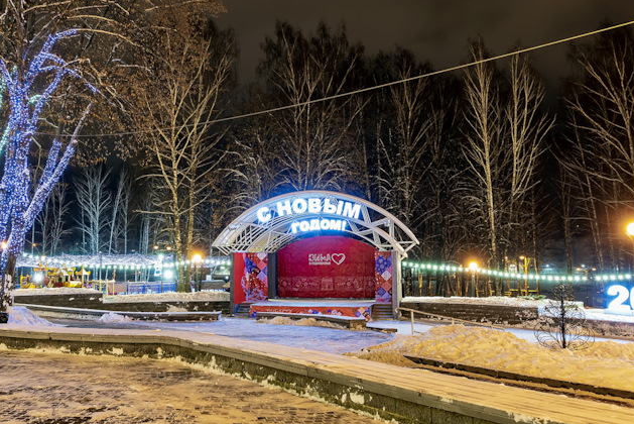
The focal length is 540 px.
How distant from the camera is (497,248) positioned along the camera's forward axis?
99.4 ft

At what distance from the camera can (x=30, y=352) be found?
37.3ft

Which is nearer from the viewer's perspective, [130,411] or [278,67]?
[130,411]

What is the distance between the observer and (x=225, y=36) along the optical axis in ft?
105

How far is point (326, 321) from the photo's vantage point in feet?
67.6

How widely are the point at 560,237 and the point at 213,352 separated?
47.4 m

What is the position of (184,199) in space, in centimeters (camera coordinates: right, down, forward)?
(-830, -80, 3325)

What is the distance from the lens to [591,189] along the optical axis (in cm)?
3801

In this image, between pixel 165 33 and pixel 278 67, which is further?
pixel 278 67

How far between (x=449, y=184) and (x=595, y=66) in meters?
10.8

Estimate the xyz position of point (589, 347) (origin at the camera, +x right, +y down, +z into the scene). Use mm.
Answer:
(5189, 2586, 10925)

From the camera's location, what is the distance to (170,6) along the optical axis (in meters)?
18.8

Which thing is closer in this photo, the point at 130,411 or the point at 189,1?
the point at 130,411

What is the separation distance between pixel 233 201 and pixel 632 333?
23.1m

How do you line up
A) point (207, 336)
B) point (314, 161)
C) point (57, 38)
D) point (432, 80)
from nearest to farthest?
point (207, 336) → point (57, 38) → point (314, 161) → point (432, 80)

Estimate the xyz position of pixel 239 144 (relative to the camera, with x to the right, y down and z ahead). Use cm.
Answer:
(-475, -408, 3237)

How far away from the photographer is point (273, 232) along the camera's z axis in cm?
2688

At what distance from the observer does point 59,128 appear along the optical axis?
19.7 metres

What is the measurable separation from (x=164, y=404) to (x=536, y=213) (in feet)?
137

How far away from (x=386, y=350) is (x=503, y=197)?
24412 millimetres

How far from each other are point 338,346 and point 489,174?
1812cm

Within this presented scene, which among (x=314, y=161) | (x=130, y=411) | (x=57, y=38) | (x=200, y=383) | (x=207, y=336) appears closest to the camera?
(x=130, y=411)

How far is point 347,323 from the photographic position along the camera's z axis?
19.2 m
